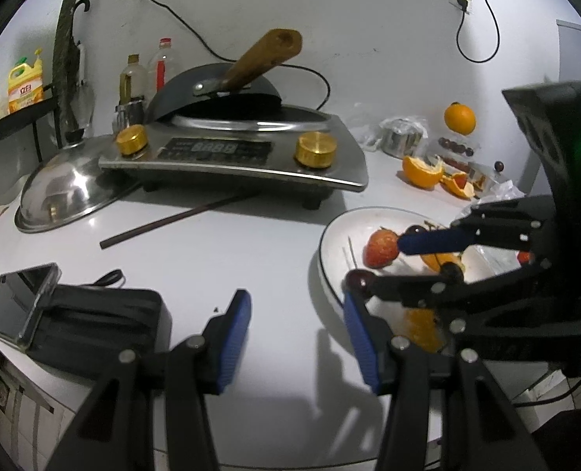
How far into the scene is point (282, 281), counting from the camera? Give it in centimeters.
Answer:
19.5 centimeters
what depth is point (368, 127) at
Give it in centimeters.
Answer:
63.5 centimeters
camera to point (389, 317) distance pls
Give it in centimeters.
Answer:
16.3 centimeters
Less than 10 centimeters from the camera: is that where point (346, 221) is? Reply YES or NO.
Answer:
NO
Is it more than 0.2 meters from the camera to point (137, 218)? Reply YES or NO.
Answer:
YES
